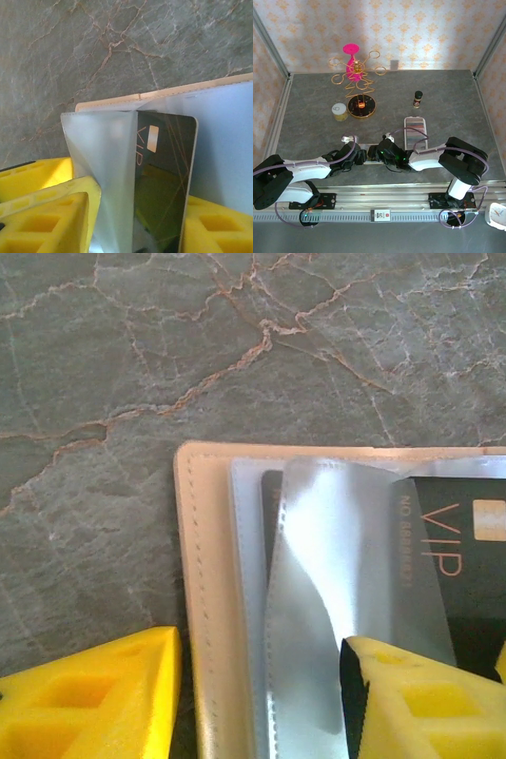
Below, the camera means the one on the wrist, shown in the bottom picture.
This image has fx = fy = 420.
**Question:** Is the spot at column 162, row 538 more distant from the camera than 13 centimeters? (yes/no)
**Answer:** no

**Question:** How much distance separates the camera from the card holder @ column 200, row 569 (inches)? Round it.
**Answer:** 4

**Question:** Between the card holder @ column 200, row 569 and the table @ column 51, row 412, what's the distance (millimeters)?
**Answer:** 49

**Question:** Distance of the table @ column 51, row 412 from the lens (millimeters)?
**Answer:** 94

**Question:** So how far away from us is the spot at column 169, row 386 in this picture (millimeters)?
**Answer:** 105

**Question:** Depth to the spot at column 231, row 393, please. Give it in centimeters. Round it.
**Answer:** 11

